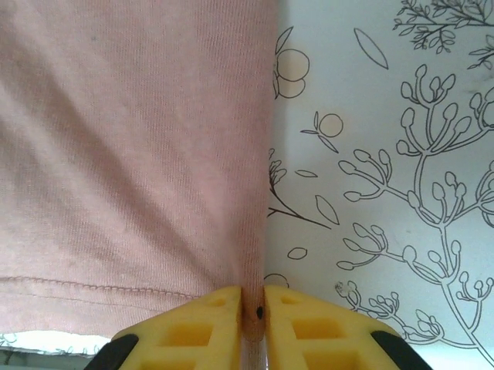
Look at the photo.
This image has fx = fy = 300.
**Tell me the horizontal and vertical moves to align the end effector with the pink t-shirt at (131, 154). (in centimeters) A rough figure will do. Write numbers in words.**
four centimetres left, four centimetres up

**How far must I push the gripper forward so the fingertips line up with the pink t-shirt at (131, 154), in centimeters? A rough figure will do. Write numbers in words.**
two centimetres

